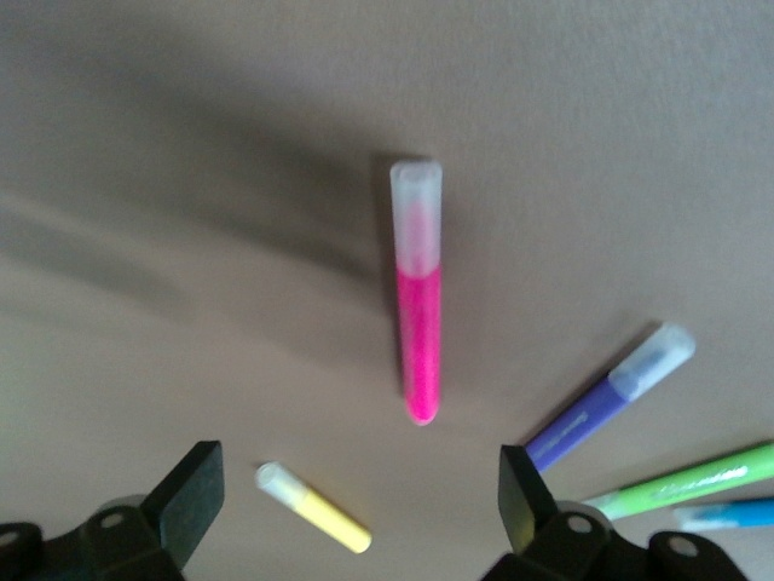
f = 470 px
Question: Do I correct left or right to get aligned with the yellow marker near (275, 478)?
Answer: Left.

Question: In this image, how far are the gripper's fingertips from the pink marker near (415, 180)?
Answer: 4.0 inches.

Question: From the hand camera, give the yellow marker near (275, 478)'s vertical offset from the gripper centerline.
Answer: Down 2.3 inches.

